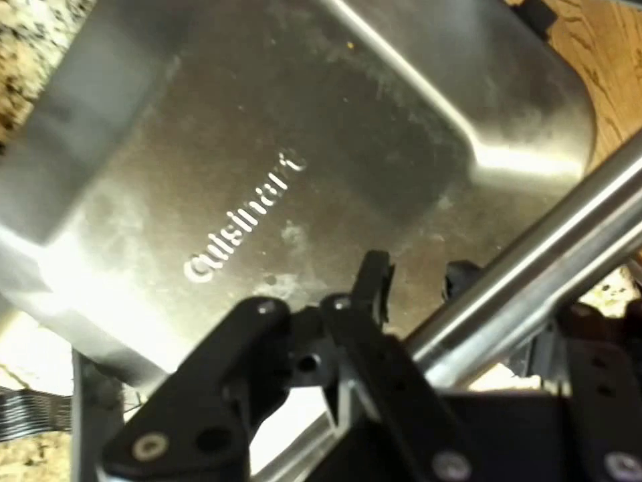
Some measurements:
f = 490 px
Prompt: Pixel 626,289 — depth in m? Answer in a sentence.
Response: The estimated depth of pixel 626,289 from the camera is 0.552 m.

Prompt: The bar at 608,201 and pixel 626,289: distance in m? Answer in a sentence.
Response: The direct distance between the bar at 608,201 and pixel 626,289 works out to 0.531 m.

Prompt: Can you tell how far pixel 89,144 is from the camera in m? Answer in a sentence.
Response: The distance between the lens and pixel 89,144 is 0.217 m.

